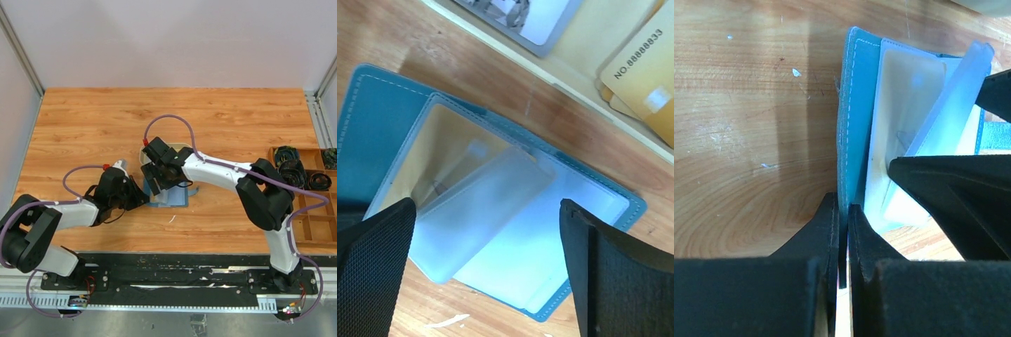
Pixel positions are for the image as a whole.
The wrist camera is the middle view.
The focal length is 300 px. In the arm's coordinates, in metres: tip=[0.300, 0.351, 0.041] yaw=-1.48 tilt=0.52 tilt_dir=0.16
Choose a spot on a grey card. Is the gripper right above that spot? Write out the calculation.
Grey card: pixel (535, 17)
Going straight down, the gripper lands at: (486, 206)
Gap right in the image ≈ 0.020 m
Gap up in the image ≈ 0.086 m
Image right, in the arm's axes = (cos(yaw), sin(yaw)) = (cos(-1.48), sin(-1.48)) = (0.091, -0.996)
Image up, in the arm's axes = (-sin(yaw), cos(yaw)) = (0.996, 0.091)
Move = gap right · image right + gap up · image up = 0.020 · (0.091, -0.996) + 0.086 · (0.996, 0.091) = (0.087, -0.012) m
Goal = tip + move = (0.300, 0.351) + (0.087, -0.012) = (0.387, 0.339) m
Distance to move = √(0.087² + (-0.012)²) = 0.088 m
Lined up (within 0.02 m)? 0.088 ≥ 0.02, so no
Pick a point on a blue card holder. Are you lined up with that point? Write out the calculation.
Blue card holder: pixel (369, 105)
Going straight down, the gripper lands at: (486, 206)
Gap right in the image ≈ -0.047 m
Gap up in the image ≈ 0.051 m
Image right, in the arm's axes = (cos(yaw), sin(yaw)) = (cos(-1.48), sin(-1.48)) = (0.091, -0.996)
Image up, in the arm's axes = (-sin(yaw), cos(yaw)) = (0.996, 0.091)
Move = gap right · image right + gap up · image up = -0.047 · (0.091, -0.996) + 0.051 · (0.996, 0.091) = (0.047, 0.051) m
Goal = tip + move = (0.300, 0.351) + (0.047, 0.051) = (0.347, 0.402) m
Distance to move = √(0.047² + 0.051²) = 0.069 m
Lined up (within 0.02 m)? 0.069 ≥ 0.02, so no
